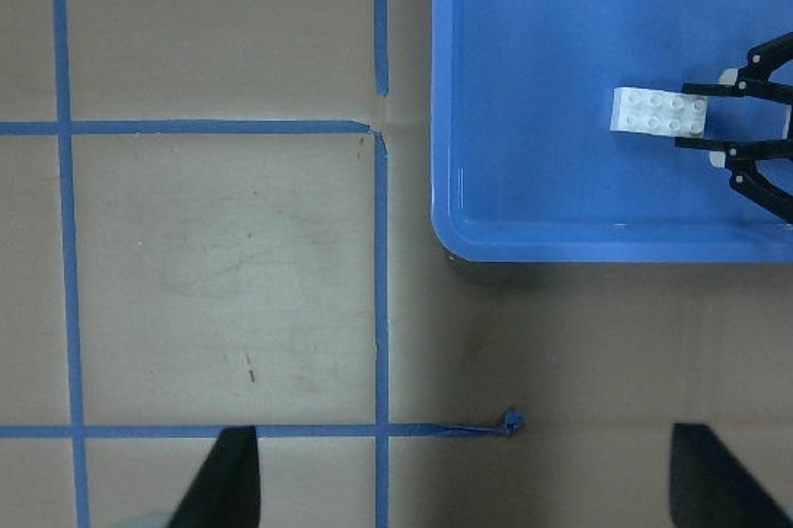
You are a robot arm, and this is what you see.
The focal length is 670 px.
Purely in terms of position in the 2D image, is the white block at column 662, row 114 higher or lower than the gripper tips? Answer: The white block at column 662, row 114 is higher in the 2D image.
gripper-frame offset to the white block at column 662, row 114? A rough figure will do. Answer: That's 17 centimeters right, 7 centimeters up and 34 centimeters forward.
